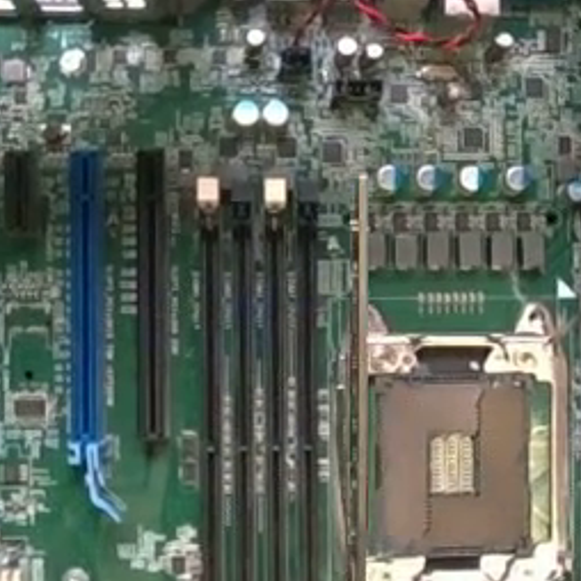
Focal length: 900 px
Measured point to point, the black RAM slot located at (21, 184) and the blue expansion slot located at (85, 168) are 0.8 in apart.
